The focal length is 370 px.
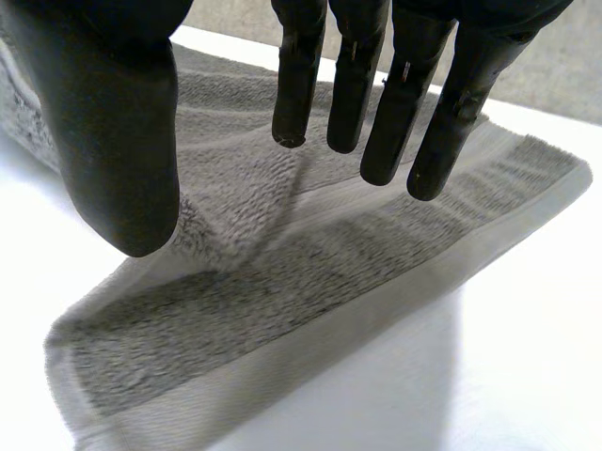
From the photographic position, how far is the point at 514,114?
1.836 feet

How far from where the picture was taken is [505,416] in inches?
5.24

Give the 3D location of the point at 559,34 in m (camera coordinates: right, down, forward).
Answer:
(0.376, -0.271, 0.527)

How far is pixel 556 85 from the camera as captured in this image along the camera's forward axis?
0.56 meters

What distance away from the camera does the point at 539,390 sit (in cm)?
14.3

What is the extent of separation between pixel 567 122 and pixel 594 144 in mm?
66

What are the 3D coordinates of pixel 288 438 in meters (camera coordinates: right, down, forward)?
(-0.003, 0.070, 0.119)

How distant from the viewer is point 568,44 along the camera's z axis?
527mm

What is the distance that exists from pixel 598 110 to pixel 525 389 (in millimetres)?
585

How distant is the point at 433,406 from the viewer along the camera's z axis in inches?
5.23

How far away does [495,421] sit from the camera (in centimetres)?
13.1

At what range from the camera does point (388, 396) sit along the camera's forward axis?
13.4 centimetres

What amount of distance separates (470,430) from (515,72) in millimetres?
607

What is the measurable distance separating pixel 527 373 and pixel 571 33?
578 millimetres

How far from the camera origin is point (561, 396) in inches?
5.57

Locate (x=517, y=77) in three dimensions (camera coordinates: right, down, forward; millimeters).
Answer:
(344, -227, 574)
